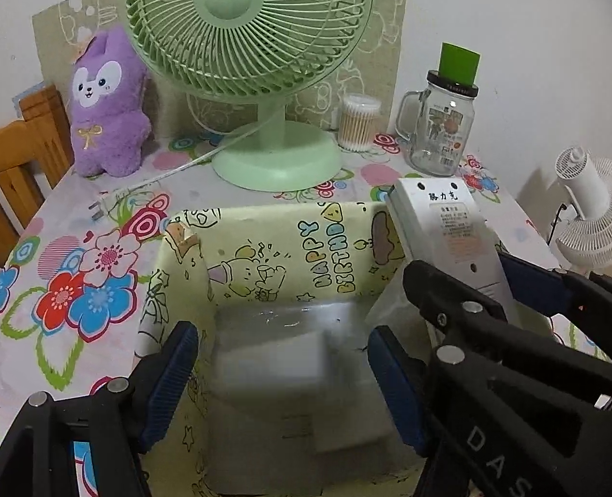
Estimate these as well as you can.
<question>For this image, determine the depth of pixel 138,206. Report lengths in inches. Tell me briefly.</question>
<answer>It's roughly 11.9 inches from the lens.</answer>
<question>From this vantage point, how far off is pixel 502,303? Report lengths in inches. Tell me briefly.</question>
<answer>Maybe 4.5 inches.</answer>
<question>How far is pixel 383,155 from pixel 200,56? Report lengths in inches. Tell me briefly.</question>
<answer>That's roughly 11.6 inches.</answer>
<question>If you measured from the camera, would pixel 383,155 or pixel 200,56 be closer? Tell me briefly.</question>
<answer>The nearer one is pixel 200,56.</answer>
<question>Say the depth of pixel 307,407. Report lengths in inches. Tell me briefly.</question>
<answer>Approximately 6.7 inches.</answer>
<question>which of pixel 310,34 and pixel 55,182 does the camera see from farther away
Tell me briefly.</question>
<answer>Probably pixel 55,182.</answer>
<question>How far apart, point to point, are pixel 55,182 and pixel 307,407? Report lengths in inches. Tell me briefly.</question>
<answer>My estimate is 21.7 inches.</answer>
